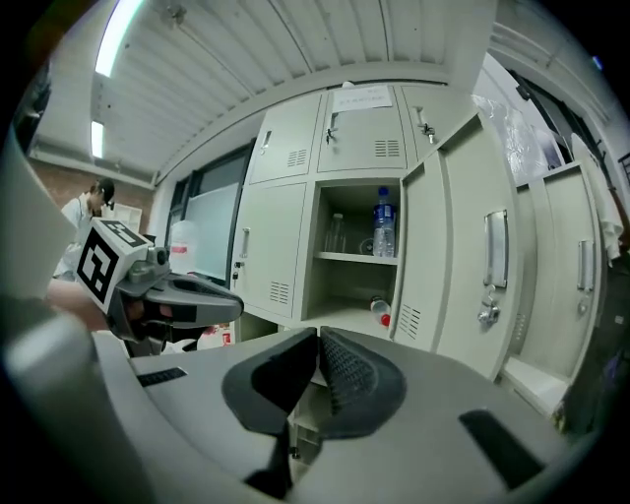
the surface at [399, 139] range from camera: 345 millimetres
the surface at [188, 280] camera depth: 158 millimetres
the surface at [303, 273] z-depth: 425 millimetres
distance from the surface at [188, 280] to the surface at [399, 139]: 585 millimetres
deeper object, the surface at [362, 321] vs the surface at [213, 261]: The surface at [213, 261]
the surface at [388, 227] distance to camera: 428 millimetres
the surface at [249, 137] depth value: 1590 millimetres
